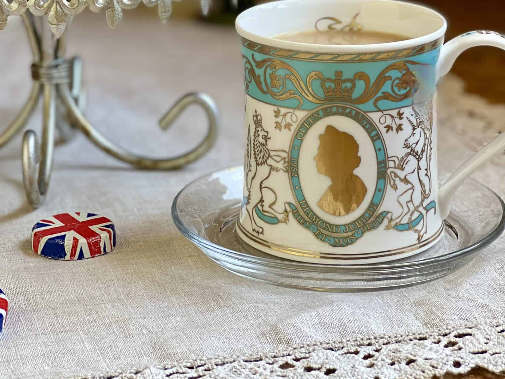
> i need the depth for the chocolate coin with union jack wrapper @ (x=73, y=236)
Around 59.8 centimetres.
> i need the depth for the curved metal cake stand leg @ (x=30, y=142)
Around 65.9 centimetres.
